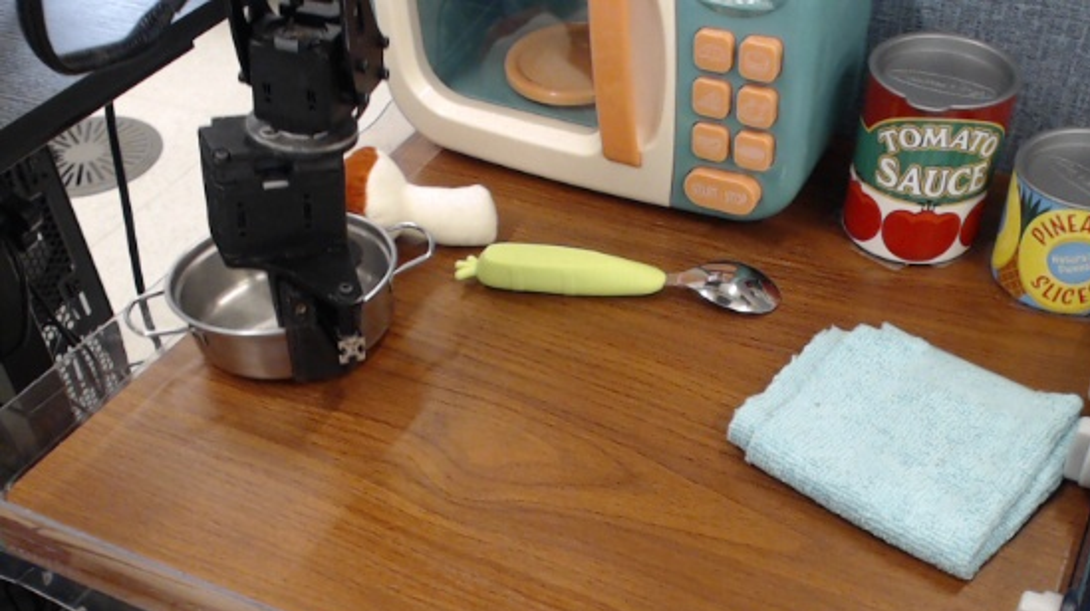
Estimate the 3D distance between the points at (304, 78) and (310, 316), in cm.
9.2
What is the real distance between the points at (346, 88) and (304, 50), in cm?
2.3
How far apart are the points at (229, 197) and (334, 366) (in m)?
0.09
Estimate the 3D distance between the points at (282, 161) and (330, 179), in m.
0.02
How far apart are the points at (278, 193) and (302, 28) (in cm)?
5.8
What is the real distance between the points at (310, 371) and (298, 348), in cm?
1.4
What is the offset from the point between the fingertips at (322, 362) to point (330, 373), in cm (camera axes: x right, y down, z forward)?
0.6, 0.6, -0.9
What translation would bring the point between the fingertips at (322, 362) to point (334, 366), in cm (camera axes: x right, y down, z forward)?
0.8, 0.3, -1.1
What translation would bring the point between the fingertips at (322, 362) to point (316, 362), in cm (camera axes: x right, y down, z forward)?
0.2, 0.2, -1.6
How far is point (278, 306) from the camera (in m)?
0.49
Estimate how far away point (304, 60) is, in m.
0.41
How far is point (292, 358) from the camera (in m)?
0.51
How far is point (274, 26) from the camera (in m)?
0.42
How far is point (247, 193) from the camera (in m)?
0.43
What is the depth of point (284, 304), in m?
0.49
